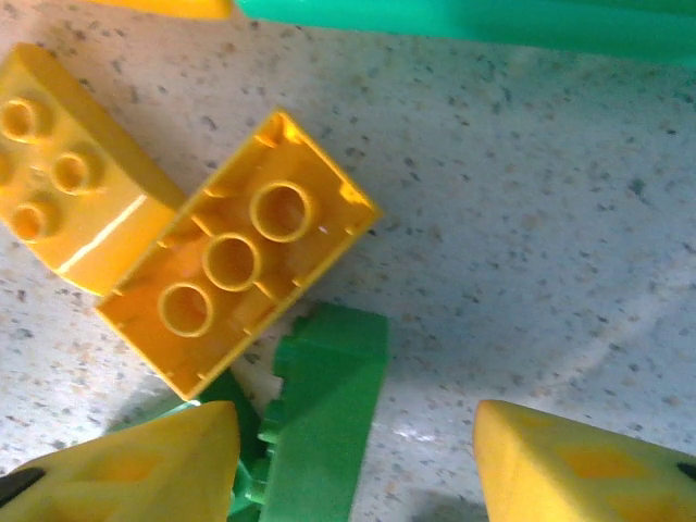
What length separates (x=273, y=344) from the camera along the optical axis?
0.394 feet

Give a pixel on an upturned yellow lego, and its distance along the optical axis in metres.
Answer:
[234, 261], 0.097 metres

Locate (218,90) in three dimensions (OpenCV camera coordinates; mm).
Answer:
(-34, -46, 111)

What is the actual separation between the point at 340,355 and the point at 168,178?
0.07 meters

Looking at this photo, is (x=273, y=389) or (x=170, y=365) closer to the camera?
(x=170, y=365)

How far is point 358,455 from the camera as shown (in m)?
0.09

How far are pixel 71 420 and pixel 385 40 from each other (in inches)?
5.64

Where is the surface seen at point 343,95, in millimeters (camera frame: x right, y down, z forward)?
(-2, -43, 108)

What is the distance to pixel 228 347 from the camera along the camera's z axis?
9.9 cm

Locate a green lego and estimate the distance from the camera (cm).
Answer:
(326, 418), 8.9 cm

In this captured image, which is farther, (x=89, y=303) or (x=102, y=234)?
(x=89, y=303)

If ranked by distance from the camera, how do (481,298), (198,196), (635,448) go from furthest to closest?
(481,298), (198,196), (635,448)

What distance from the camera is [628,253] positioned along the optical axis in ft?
0.35

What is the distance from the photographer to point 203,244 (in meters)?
0.10

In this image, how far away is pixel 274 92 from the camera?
110mm

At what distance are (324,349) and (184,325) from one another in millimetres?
36

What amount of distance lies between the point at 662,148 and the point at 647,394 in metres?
0.06

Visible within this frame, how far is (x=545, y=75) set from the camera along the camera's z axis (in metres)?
0.10

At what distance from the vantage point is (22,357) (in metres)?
0.13
